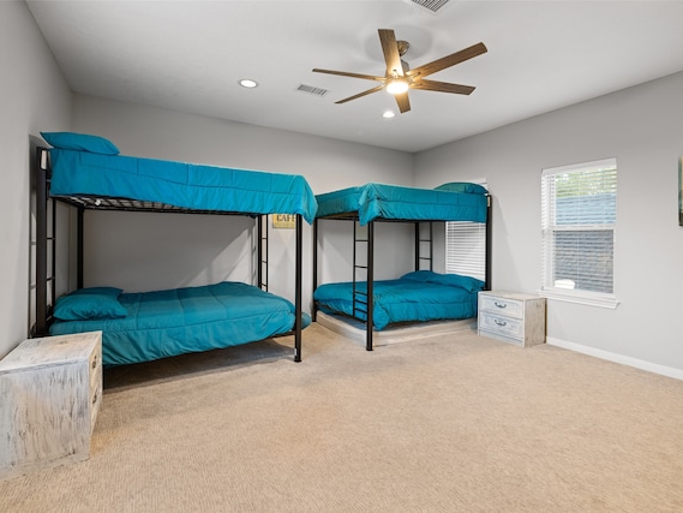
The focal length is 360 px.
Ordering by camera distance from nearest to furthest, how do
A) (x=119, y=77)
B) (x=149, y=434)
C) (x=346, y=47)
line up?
(x=149, y=434) < (x=346, y=47) < (x=119, y=77)

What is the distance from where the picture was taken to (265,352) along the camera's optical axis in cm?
365

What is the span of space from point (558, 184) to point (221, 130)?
4.05 m

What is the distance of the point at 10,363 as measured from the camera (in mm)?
1770

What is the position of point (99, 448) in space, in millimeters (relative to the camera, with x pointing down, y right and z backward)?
(1079, -1365, -1973)

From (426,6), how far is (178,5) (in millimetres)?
1576

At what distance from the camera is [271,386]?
9.31 feet

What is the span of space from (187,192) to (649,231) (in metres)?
4.10

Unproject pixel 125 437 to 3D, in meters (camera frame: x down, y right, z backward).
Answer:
(1.07, -1.28, -2.08)

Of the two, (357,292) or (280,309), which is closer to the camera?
(280,309)

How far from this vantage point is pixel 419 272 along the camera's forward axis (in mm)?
5518

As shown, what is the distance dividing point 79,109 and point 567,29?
14.5 ft

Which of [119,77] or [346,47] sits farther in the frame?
[119,77]

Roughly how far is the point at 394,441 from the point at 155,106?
413 cm

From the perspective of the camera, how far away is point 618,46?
2.73 metres

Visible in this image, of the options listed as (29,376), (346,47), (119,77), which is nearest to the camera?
(29,376)

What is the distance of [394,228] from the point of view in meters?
5.82

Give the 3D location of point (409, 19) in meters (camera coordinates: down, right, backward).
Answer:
(-1.58, 0.45, -2.40)

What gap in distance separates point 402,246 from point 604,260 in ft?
9.11

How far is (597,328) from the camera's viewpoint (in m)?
3.72

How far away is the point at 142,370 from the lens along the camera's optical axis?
3.13m

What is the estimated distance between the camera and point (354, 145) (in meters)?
5.45

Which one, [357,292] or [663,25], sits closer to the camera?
[663,25]
